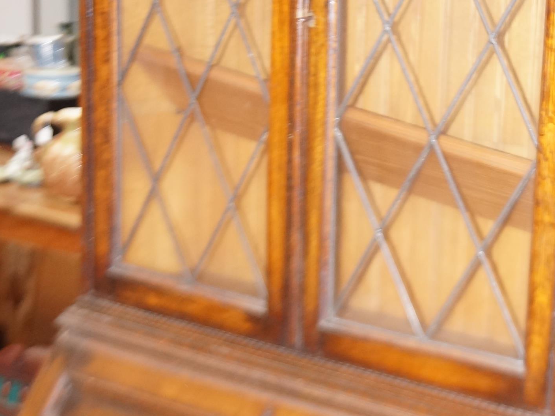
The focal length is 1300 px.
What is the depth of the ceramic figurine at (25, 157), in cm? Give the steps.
Edge pixels: (24, 134), (24, 185)
Real size ≈ 13.5 cm
Size in pixels = 185 - 134 = 51 px
Depth = focal length · real size / size in pixels = 1300 · 13.5 / 51 = 344.1 cm
